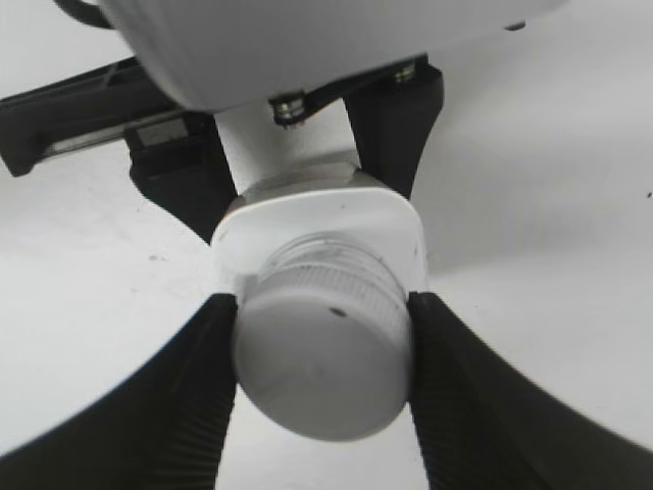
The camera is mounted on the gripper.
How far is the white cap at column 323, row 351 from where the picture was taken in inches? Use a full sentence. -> Looking through the camera, the white cap at column 323, row 351 is about 4 inches away.
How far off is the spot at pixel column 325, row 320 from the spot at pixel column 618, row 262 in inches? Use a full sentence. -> Going straight from the spot at pixel column 618, row 262 to the spot at pixel column 325, row 320 covers 7 inches.
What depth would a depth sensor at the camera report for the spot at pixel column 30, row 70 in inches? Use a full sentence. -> Seen from the camera, the spot at pixel column 30, row 70 lies at a depth of 8 inches.
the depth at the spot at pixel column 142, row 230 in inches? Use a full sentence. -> In this image, the depth of the spot at pixel column 142, row 230 is roughly 9 inches.
